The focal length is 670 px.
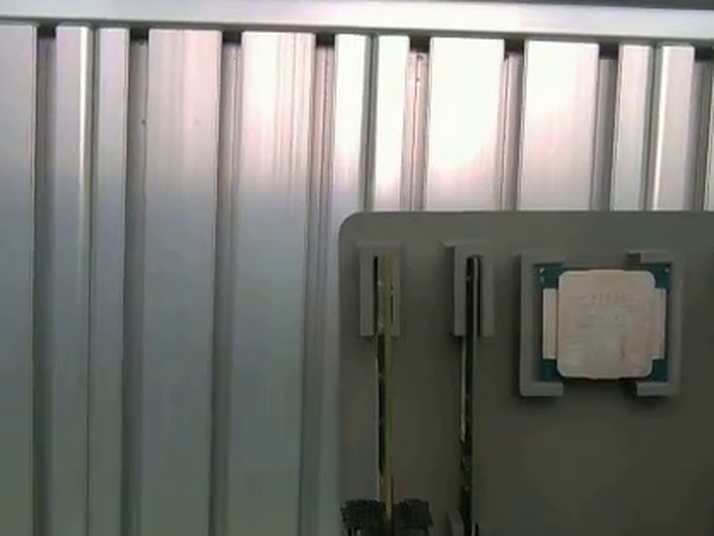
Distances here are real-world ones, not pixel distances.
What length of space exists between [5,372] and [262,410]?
0.115 metres

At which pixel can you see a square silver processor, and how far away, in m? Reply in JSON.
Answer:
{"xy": [602, 323], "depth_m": 0.265}

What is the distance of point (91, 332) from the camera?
0.961 feet

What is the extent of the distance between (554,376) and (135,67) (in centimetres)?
22.1

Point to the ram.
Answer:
[386, 408]

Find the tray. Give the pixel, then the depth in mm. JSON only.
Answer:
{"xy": [574, 478], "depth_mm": 277}

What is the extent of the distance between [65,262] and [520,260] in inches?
7.65

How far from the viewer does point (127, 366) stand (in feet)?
0.960

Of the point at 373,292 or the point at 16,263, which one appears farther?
the point at 16,263

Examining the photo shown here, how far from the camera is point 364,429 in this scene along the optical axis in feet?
0.916

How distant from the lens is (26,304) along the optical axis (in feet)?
0.962

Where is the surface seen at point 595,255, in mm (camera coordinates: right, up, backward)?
(98, 5, -278)

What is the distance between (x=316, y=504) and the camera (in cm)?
29.0

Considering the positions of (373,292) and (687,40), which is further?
(687,40)

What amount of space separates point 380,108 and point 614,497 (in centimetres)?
19.2

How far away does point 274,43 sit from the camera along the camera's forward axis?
293 mm

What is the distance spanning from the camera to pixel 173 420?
29.2 centimetres

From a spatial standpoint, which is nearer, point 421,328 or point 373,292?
point 373,292

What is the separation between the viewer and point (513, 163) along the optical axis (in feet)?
0.953

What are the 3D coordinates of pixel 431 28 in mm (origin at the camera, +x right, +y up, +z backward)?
(31, 101, -291)
